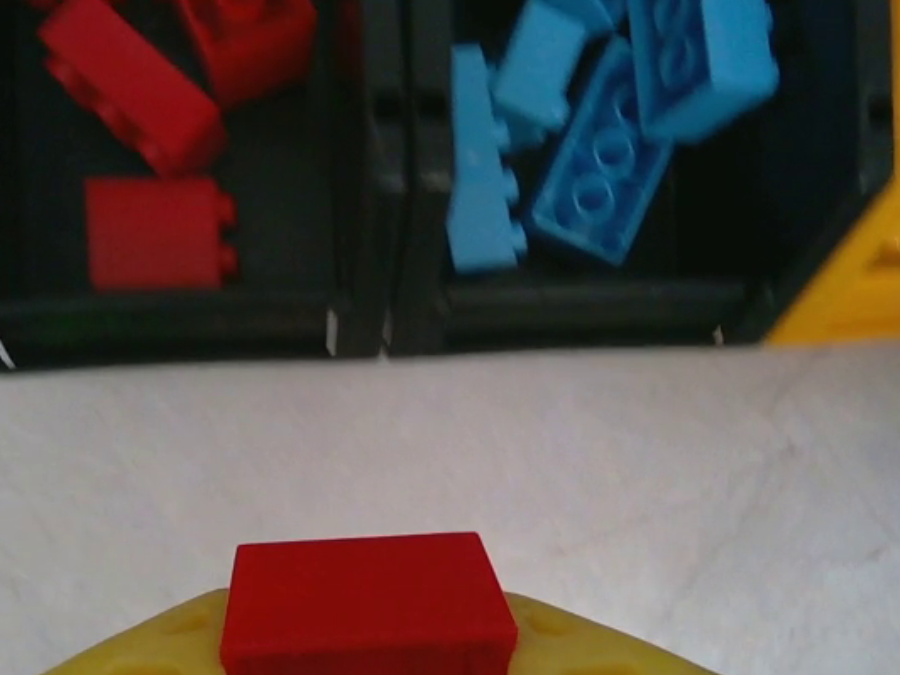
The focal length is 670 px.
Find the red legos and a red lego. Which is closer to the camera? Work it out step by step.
Red legos: pixel (127, 95), depth ≈ 18.6 cm
Red lego: pixel (361, 628), depth ≈ 6.9 cm
Depths: 6.9 < 18.6
Closer: red lego
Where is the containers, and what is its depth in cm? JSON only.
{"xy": [374, 325], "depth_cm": 18.3}
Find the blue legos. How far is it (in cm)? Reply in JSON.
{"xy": [611, 127], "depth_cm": 21.1}
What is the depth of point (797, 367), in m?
0.25
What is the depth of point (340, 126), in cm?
19.4
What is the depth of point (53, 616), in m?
0.22
